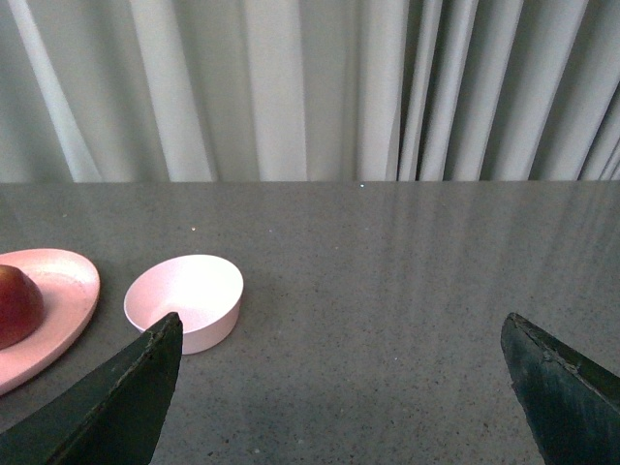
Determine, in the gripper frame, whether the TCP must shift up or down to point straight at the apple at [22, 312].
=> Shift down.
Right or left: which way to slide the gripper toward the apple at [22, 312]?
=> My answer: left.
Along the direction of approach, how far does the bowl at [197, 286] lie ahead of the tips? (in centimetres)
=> Around 28.6 centimetres to go.
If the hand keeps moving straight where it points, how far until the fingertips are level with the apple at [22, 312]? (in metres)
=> Looks like 0.217 metres.
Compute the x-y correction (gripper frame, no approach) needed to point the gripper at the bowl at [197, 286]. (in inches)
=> You'd move 5.6 inches left and 8.1 inches down.
